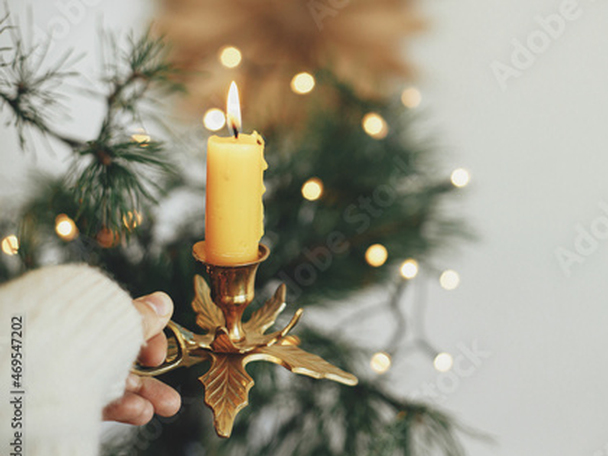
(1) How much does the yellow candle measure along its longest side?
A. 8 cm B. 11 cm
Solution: A. 8 cm
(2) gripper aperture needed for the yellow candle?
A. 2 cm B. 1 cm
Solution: A. 2 cm
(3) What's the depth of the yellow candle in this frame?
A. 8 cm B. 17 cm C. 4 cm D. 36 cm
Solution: D. 36 cm
